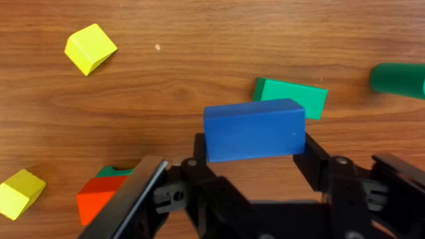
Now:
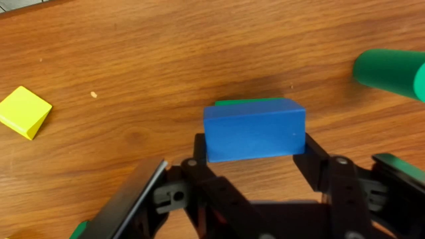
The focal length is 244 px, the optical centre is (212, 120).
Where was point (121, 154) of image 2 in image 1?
[164, 107]
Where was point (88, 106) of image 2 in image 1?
[149, 56]
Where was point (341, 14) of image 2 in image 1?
[370, 29]
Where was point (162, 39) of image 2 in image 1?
[230, 14]
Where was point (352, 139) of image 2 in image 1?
[358, 134]
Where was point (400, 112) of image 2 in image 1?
[398, 119]
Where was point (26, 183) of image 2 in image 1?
[64, 116]
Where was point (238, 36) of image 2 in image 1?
[290, 27]
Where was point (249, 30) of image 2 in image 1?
[300, 24]
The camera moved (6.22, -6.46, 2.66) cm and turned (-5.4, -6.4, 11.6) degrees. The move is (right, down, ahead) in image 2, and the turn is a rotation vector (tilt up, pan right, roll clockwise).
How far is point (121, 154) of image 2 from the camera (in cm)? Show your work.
Match in image 1: (164, 107)
Lens distortion: small
Without the rotation = (164, 107) rotated by (5.4, 6.4, -11.6) degrees = (187, 91)
Shift in x = 187 - 121 = 66 px
Pixels from centre = 187 - 212 = -25 px
Depth = (focal length × move right - pixels from centre × move ahead) / shift = (244 × 6.22 - (-25) × 2.66) / 66 = (1517.68 - (-66.5)) / 66 = 1584.18 / 66 = 24.0 cm
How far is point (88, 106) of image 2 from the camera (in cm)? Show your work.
Match in image 1: (149, 56)
Lens distortion: small
Without the rotation = (149, 56) rotated by (5.4, 6.4, -11.6) degrees = (162, 44)
Shift in x = 162 - 88 = 74 px
Pixels from centre = 162 - 212 = -50 px
Depth = (focal length × move right - pixels from centre × move ahead) / shift = (244 × 6.22 - (-50) × 2.66) / 74 = (1517.68 - (-133)) / 74 = 1650.68 / 74 = 22.3 cm
